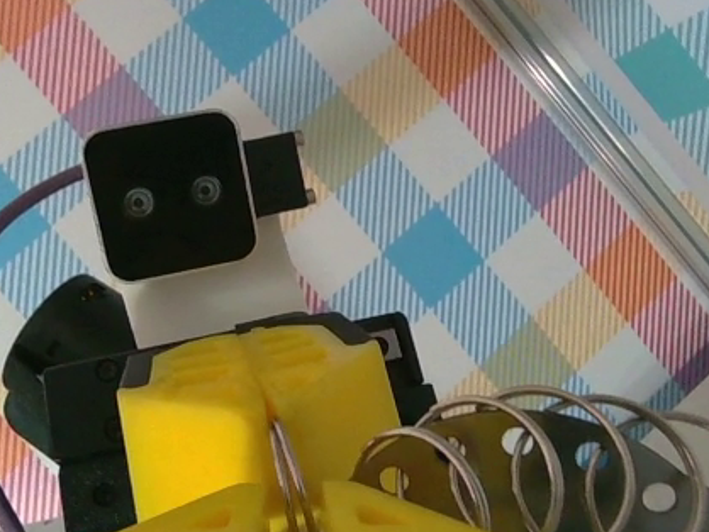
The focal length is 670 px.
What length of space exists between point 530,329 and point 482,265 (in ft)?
0.313

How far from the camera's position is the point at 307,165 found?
0.760m

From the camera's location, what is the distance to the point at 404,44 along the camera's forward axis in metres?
0.788

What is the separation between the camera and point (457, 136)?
31.42 inches

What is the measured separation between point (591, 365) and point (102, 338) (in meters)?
0.699

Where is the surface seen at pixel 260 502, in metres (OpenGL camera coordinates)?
(-0.012, -0.030, -0.084)

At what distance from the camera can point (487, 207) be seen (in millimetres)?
803

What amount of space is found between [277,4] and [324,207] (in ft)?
0.790

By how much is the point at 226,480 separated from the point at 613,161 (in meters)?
0.804

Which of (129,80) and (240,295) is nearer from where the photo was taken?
(240,295)

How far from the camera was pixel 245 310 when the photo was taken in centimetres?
18.8

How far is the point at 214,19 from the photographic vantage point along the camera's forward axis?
0.743 m

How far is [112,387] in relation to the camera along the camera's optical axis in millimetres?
167

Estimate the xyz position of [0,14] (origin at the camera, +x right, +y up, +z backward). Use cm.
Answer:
(-39.0, 27.9, -69.4)

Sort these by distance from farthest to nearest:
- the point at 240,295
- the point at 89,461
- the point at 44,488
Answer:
the point at 44,488 > the point at 240,295 > the point at 89,461

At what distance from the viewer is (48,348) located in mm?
235

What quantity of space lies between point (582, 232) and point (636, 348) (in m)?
0.155

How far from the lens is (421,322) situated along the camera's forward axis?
2.565 ft

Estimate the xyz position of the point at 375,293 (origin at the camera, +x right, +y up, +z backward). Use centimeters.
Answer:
(2.3, -3.2, -77.1)

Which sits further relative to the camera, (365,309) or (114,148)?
(365,309)

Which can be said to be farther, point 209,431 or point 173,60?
point 173,60

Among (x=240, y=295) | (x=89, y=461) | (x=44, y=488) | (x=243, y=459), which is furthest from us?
(x=44, y=488)

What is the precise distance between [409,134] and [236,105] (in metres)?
0.203
